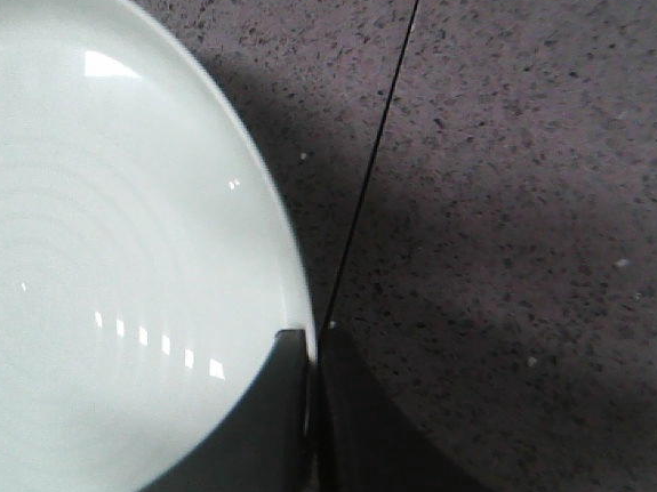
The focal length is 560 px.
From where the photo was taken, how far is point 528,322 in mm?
189

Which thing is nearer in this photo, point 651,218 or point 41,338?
point 41,338

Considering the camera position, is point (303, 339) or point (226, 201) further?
point (226, 201)

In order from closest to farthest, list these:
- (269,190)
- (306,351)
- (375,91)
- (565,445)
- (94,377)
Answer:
(306,351) < (269,190) < (94,377) < (565,445) < (375,91)

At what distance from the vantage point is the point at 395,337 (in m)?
0.190

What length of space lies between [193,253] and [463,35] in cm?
13.2

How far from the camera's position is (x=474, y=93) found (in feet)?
0.666

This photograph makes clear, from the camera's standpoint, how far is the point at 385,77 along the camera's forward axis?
20.5cm

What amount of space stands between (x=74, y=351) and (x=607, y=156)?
0.180 meters

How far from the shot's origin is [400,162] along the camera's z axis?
0.200 metres

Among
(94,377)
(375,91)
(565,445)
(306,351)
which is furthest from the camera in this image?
(375,91)

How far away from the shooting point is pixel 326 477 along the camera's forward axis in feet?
0.317

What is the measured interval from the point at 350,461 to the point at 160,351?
8.6 cm

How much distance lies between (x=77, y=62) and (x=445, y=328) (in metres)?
0.136

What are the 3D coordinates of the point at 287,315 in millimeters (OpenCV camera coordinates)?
(-10, 16, 132)

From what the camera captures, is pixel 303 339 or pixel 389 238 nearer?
pixel 303 339

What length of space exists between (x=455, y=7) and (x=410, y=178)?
0.223ft

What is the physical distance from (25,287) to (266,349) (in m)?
0.071

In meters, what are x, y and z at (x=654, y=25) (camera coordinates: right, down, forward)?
(0.117, -0.079, 0.204)

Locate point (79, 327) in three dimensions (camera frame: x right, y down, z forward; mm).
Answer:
(-66, 21, 149)

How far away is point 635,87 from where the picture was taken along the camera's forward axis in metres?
0.201

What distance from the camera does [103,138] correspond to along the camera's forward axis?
145 mm

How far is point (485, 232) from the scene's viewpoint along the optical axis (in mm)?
195
